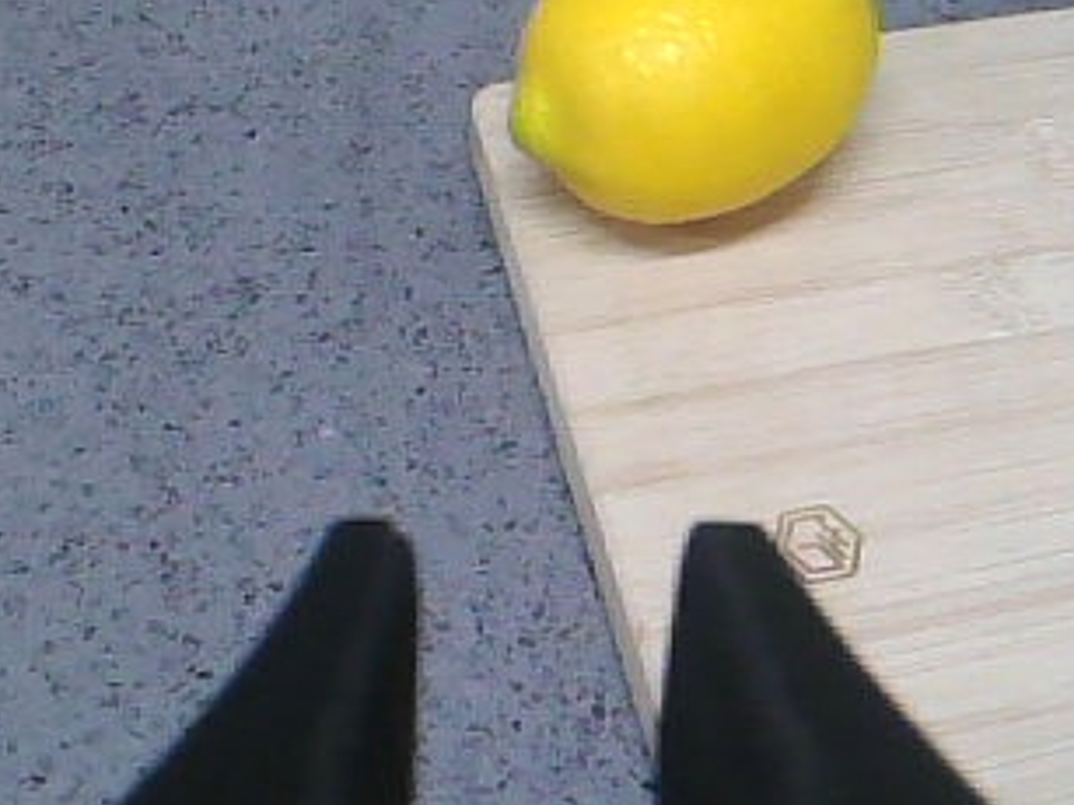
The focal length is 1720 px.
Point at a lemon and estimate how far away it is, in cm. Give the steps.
Location: (701, 50)
Edge pixels: (519, 64), (872, 64)
Size in the image = 872 - 519 = 353 px
Physical size: about 7.6 cm
Distance from the camera = focal length * physical size / size in the image = 1720 * 7.6 / 353 = 37.0 cm
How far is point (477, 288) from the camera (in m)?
0.398
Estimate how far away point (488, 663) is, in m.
0.334
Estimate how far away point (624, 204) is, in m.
0.367
